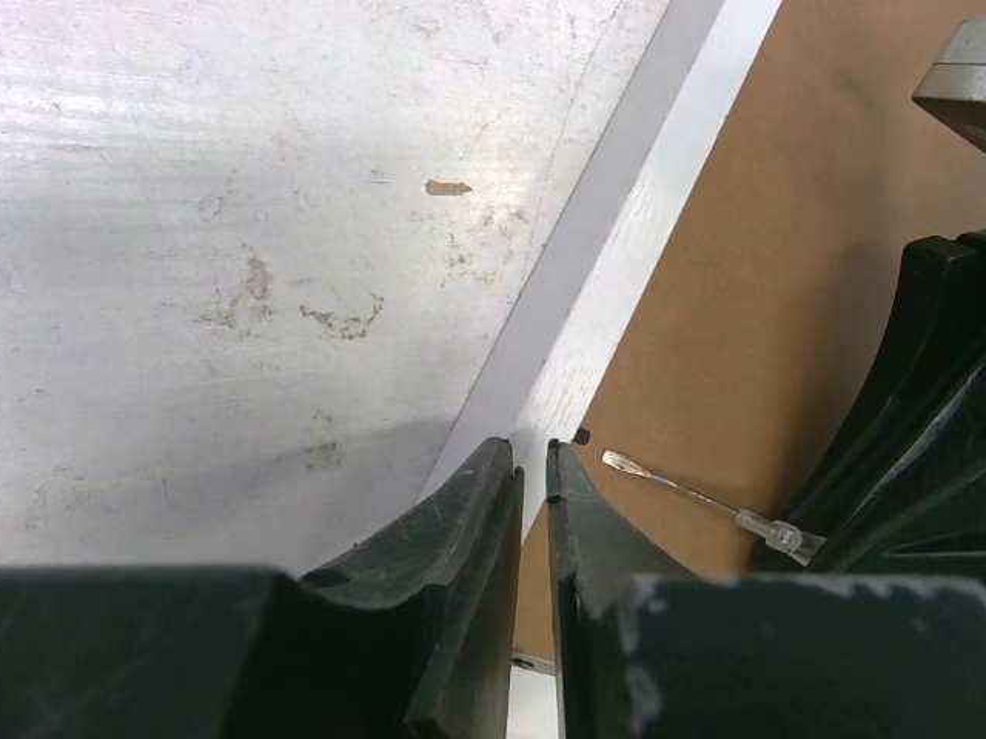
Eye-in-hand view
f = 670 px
(1) Sideways move to line up with the screwdriver at <784, 538>, please. Round it. Answer in a sentence.
Solution: Centering the tool tip on the screwdriver at <784, 538> calls for a sideways translation of 8 centimeters to the right.
